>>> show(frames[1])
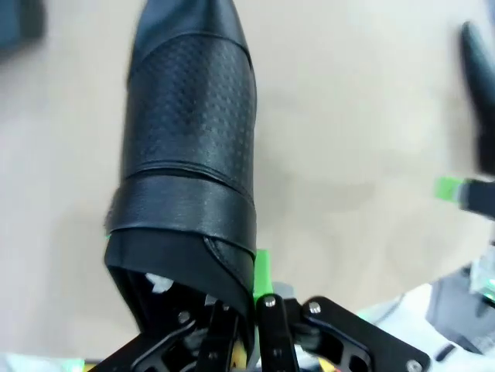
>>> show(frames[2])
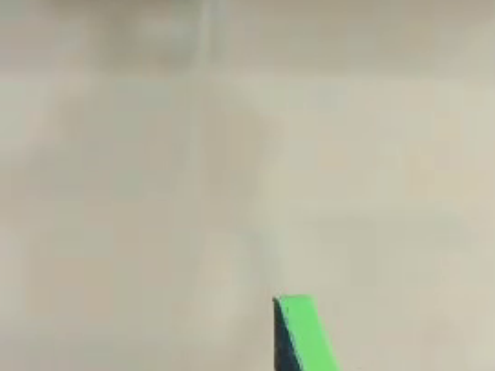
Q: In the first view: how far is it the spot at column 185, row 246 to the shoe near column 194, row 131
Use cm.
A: 4.6 cm
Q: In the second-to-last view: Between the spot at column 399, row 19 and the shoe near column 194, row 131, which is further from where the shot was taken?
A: the spot at column 399, row 19
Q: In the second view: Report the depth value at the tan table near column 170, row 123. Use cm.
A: 37.8 cm
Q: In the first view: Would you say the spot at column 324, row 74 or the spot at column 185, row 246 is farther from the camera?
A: the spot at column 324, row 74
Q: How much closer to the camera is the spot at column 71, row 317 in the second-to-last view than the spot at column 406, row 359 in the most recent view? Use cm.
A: 13.6 cm
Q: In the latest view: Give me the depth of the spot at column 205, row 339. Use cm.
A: 40.4 cm
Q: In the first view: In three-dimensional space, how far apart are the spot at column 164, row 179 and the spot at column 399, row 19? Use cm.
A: 39.1 cm
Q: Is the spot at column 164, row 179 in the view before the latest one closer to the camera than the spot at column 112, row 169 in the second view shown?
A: yep
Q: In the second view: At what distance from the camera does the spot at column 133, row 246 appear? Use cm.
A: 38.8 cm
